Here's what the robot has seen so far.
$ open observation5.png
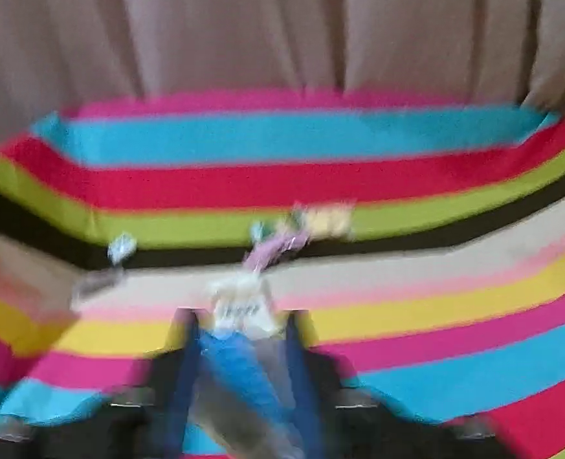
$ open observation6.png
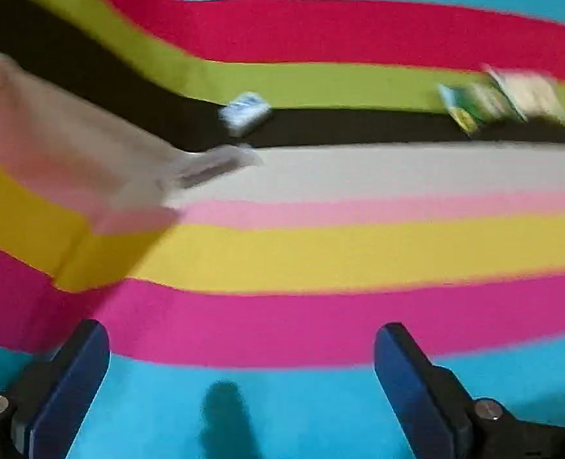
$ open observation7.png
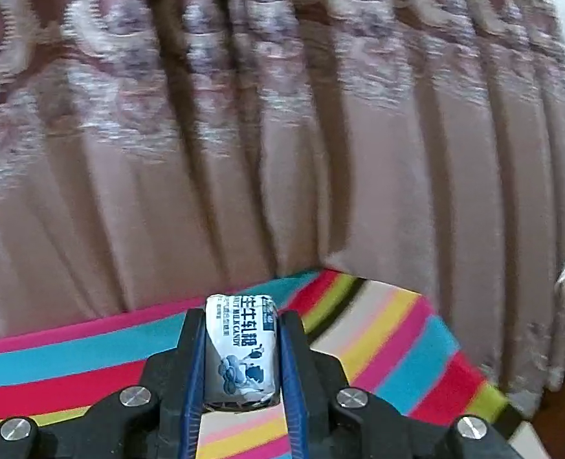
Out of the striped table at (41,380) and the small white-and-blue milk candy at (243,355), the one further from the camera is the striped table.
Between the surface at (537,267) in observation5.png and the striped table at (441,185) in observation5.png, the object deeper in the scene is the striped table at (441,185) in observation5.png.
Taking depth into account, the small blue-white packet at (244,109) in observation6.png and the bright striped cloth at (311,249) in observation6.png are 14.0cm apart.
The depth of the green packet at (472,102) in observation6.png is 30.1cm.
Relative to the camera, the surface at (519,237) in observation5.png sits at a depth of 45.3cm.
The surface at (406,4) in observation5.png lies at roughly 43.1cm from the camera.
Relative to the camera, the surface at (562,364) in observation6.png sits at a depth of 15.0cm.
